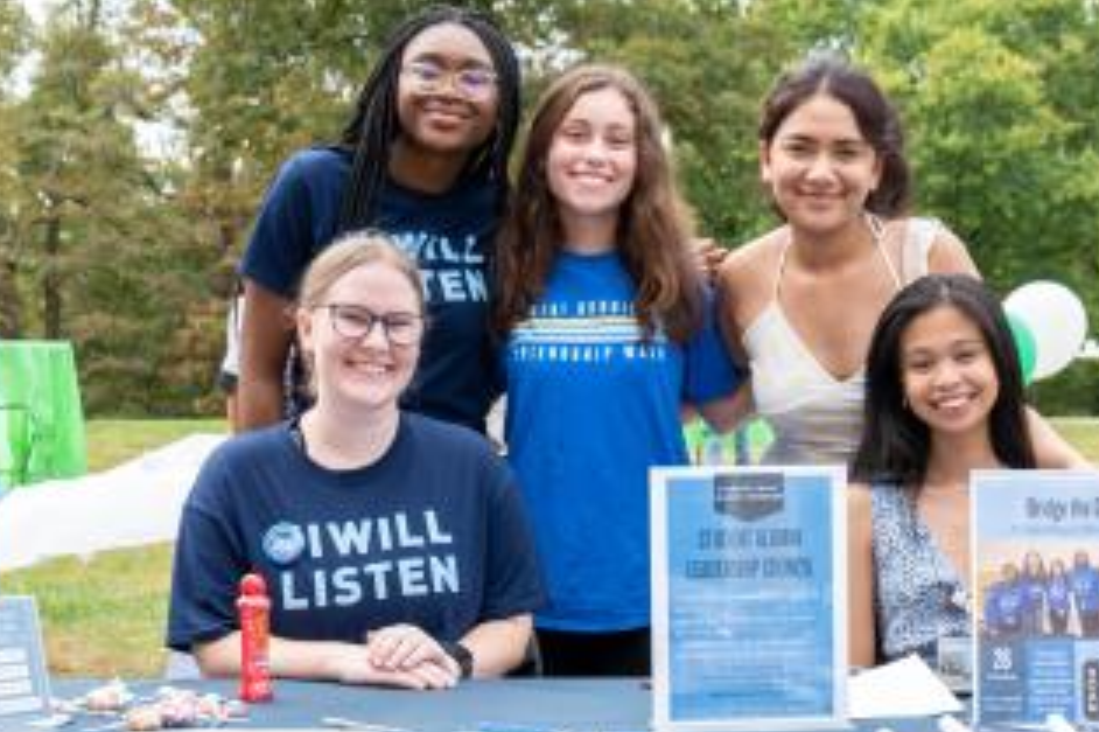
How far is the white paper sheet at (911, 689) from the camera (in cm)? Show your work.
Edge pixels: (846, 714), (963, 701)
True size ~ 15.3 cm
Apparent size = sqrt((963 - 846)**2 + (714 - 701)**2) = 118 px
Focal length ~ 1730 px
Distance from the camera = focal length * true size / apparent size = 1730 * 15.3 / 118 = 224.3 cm
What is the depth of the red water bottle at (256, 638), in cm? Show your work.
Edge pixels: (252, 571), (255, 704)
True size ~ 17.5 cm
Apparent size = sqrt((255 - 252)**2 + (704 - 571)**2) = 133 px
Distance from the camera = focal length * true size / apparent size = 1730 * 17.5 / 133 = 227.6 cm
